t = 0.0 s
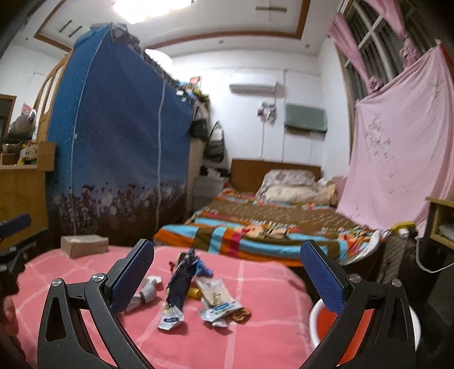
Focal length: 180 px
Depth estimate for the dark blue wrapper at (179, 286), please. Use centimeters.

22.4

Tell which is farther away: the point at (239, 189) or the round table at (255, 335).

point at (239, 189)

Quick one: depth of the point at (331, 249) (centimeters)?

64.7

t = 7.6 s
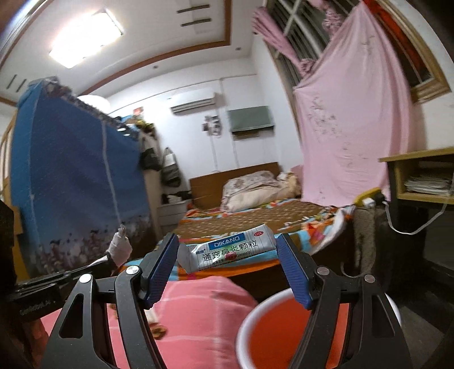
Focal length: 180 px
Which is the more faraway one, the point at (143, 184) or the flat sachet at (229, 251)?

point at (143, 184)

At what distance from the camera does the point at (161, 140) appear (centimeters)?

278.3

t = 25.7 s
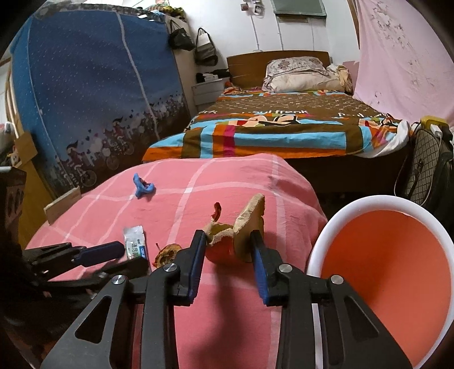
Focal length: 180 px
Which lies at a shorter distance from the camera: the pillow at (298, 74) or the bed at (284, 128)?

bed

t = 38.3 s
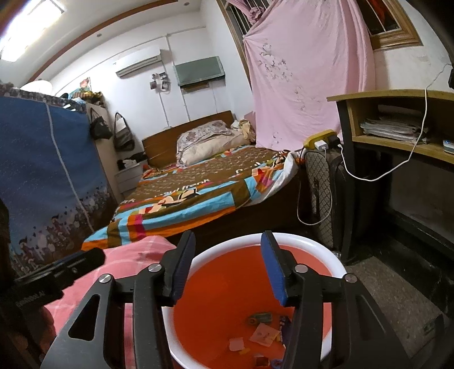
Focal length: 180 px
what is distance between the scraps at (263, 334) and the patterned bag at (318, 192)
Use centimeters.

60.0

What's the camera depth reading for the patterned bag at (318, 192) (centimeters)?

69.5

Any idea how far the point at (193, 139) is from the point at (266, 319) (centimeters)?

208.2

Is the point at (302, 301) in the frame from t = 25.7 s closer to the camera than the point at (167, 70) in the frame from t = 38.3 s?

yes

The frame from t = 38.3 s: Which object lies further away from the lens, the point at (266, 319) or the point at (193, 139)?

point at (193, 139)

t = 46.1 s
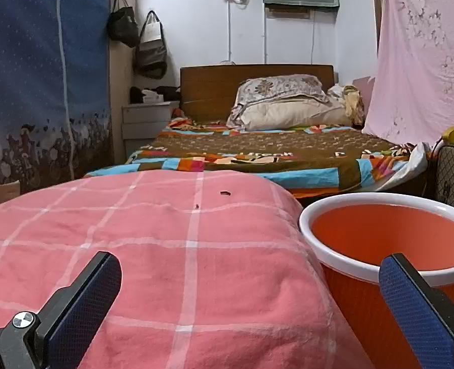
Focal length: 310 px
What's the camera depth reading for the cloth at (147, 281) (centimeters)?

22.5

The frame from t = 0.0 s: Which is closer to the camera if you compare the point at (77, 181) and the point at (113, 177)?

point at (77, 181)

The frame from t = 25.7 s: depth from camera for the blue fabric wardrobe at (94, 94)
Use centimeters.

67.8

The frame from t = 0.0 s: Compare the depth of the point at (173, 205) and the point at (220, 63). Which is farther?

point at (220, 63)

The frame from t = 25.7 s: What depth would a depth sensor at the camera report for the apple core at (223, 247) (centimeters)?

11.0

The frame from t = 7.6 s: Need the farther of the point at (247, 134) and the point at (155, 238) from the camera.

point at (247, 134)

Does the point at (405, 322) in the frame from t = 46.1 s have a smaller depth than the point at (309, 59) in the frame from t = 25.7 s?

yes

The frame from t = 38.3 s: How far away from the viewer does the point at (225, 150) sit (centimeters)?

205.3

